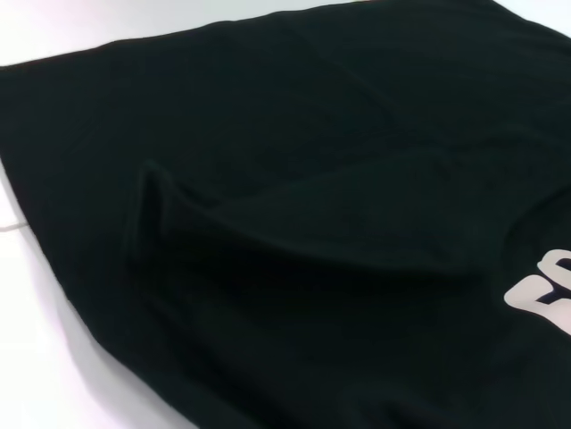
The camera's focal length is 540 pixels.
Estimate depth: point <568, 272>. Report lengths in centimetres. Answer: 29.2cm
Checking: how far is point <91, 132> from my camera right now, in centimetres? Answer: 35.0cm
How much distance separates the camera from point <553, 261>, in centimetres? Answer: 30.0cm
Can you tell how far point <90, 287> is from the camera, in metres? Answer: 0.262m
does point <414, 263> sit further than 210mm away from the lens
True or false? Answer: true
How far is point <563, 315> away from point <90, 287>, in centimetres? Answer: 22.8cm
